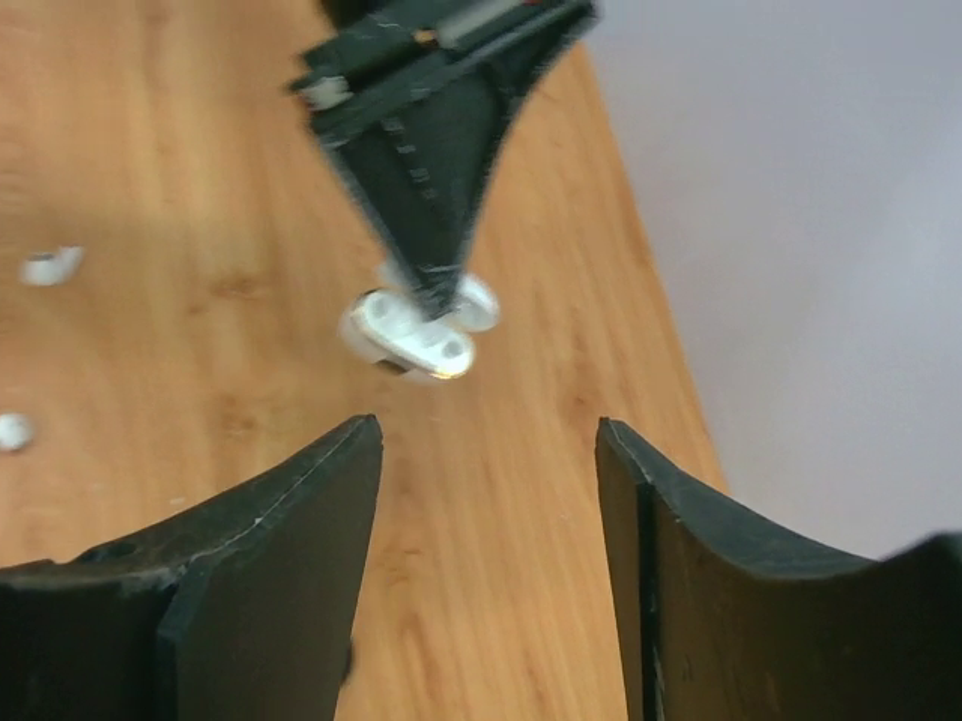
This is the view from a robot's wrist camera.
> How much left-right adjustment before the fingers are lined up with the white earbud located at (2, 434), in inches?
That's 9.8 inches to the left.
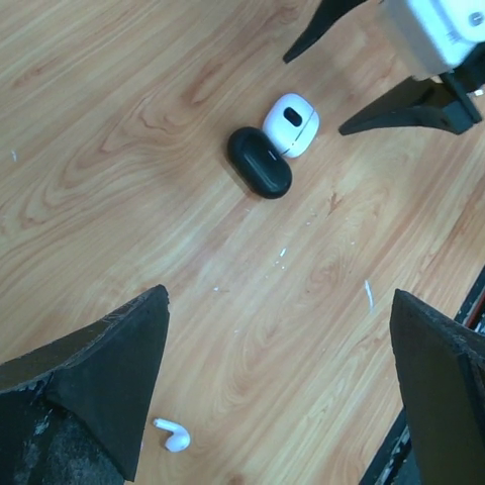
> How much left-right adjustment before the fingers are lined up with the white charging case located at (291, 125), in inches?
That's 0.3 inches to the right.
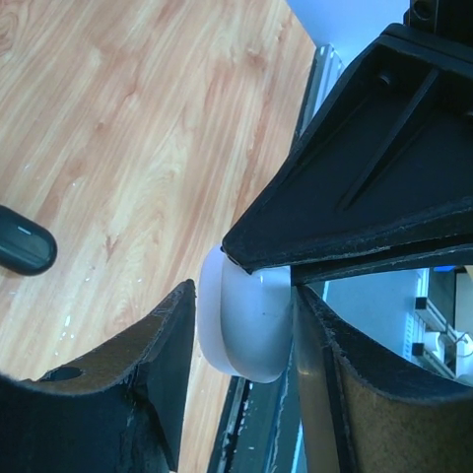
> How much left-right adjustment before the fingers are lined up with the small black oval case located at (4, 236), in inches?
That's 6.7 inches to the left.
